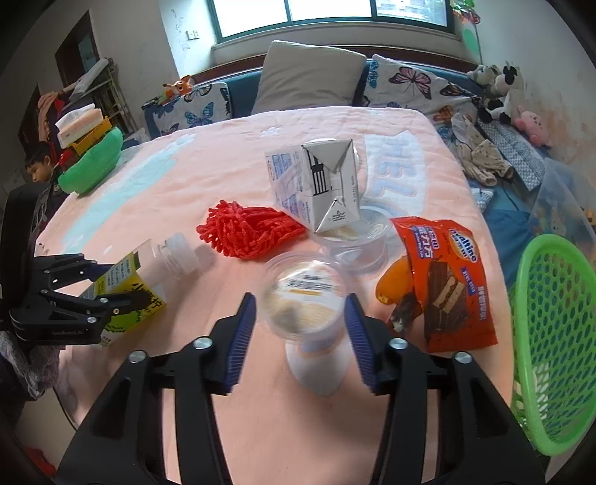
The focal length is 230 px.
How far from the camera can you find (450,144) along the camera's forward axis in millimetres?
763

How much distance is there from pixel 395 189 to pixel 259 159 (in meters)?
0.21

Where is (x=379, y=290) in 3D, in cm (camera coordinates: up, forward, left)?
(-3.8, 16.2, -5.9)

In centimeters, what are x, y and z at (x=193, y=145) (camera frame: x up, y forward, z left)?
(21.5, 44.8, 24.1)

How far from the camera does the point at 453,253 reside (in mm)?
139

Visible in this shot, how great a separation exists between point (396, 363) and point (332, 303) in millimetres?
75

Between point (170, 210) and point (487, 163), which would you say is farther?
point (487, 163)

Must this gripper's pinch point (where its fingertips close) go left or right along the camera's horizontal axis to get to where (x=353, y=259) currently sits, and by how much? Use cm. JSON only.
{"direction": "right", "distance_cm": 4.1}

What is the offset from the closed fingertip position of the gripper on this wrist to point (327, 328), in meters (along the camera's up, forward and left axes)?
(-0.019, 0.008, -0.016)

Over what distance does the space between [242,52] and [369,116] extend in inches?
68.51

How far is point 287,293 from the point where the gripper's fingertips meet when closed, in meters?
0.02

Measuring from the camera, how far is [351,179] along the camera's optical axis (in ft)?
0.53

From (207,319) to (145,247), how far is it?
8.7cm

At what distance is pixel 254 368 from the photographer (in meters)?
0.15

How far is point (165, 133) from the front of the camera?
3.881 feet

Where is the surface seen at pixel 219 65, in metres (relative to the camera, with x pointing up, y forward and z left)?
(1.267, 1.233, 0.587)

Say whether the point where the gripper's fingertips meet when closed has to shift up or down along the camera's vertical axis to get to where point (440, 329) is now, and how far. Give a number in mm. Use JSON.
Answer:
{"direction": "down", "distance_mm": 23}

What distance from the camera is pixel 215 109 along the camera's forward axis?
109.4cm

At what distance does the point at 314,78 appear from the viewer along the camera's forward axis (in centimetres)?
88.6

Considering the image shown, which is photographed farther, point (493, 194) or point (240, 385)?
point (493, 194)

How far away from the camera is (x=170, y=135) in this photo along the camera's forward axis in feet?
1.85

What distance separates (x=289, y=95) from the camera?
3.085 ft

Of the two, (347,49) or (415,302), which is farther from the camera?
(347,49)

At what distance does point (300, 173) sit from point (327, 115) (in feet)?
1.18

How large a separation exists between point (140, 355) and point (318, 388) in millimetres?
119

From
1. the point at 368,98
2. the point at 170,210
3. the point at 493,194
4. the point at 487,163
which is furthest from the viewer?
the point at 368,98

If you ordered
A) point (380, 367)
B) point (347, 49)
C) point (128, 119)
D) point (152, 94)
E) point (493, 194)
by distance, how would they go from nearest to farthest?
point (380, 367)
point (493, 194)
point (347, 49)
point (152, 94)
point (128, 119)
